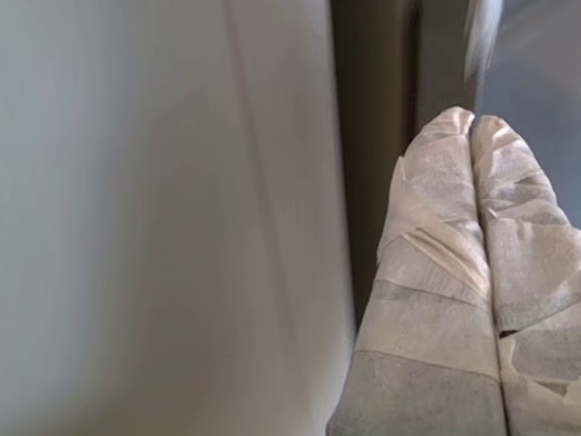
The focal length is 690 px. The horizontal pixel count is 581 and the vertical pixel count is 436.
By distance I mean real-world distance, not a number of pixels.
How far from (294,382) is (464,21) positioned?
0.38 m

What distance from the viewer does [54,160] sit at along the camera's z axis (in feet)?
1.07

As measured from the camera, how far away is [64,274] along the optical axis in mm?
370

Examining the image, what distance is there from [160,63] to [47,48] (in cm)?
5.5

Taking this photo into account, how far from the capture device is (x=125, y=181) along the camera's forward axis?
363 mm

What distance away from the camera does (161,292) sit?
0.43 meters

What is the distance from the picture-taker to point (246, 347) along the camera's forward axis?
1.762 ft

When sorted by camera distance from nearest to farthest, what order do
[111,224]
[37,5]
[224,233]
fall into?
1. [37,5]
2. [111,224]
3. [224,233]

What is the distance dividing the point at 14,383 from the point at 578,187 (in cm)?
50.9

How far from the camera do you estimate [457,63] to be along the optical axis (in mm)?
398

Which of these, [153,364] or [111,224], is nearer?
[111,224]

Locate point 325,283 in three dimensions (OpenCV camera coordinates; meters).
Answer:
(0.030, 0.053, 0.573)

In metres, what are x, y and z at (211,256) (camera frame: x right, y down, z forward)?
(-0.048, 0.023, 0.444)

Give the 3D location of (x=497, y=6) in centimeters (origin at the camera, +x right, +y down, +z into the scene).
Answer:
(11.4, -11.7, 36.4)

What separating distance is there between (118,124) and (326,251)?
9.64 inches

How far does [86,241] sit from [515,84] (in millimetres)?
275

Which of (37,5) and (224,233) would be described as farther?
(224,233)

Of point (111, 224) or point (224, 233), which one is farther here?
point (224, 233)

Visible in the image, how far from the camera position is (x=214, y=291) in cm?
46.8

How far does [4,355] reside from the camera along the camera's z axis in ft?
1.22

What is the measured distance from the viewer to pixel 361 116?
0.49 metres

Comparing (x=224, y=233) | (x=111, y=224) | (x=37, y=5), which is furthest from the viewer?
(x=224, y=233)

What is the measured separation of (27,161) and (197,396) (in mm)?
263
